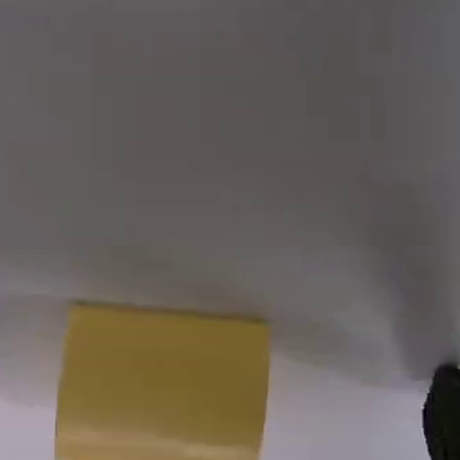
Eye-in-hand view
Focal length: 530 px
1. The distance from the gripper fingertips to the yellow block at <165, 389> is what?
Roughly 1.7 centimetres.
